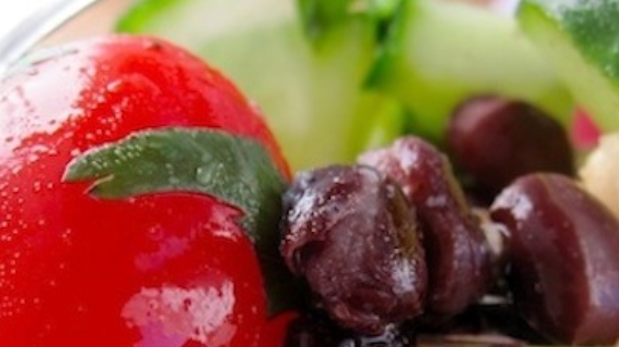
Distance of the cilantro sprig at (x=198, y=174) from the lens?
12.5 cm

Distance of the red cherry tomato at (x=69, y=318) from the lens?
12.0 cm

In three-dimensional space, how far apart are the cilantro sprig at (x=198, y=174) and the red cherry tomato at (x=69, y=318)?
1.2 cm

